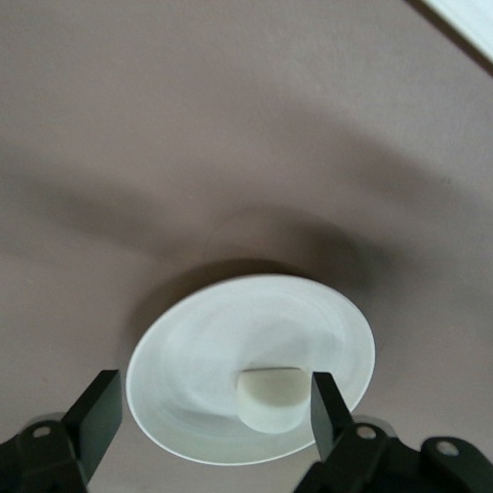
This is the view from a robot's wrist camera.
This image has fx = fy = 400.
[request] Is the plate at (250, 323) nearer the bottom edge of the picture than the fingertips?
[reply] No.
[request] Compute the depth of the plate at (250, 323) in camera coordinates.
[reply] The camera sees the plate at a depth of 31.5 cm.
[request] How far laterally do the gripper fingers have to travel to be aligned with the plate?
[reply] Measured sideways from the fingers, the position of the plate is 1.8 cm to the right.
